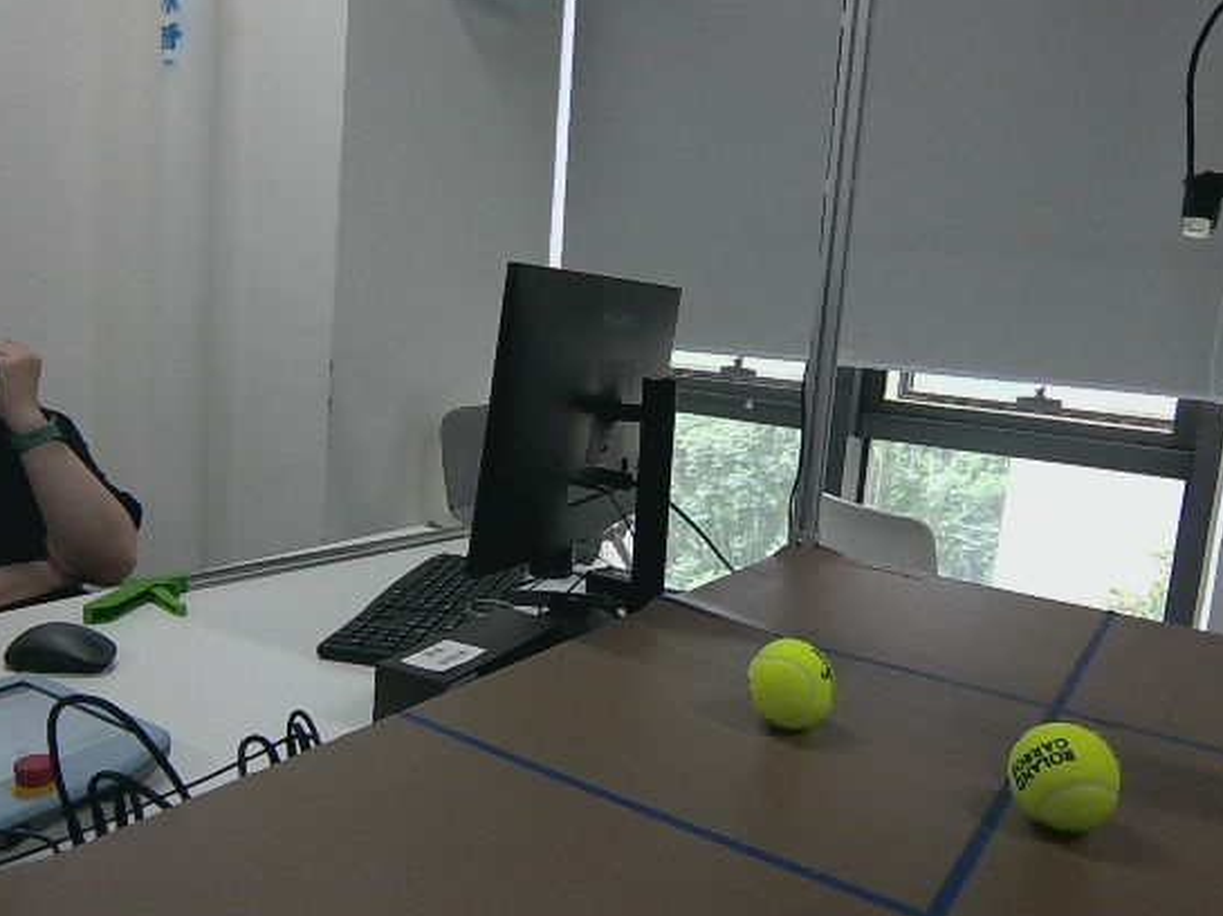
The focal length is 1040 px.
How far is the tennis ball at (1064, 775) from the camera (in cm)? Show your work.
True size: about 6.6 cm
Endpoints: (1064, 724), (1064, 829)
Apparent size = 829 - 724 = 105 px
Depth = focal length * true size / apparent size = 1040 * 6.6 / 105 = 65.4 cm
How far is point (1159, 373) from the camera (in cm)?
229.2
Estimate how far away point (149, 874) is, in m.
0.55
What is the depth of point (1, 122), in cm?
224.9
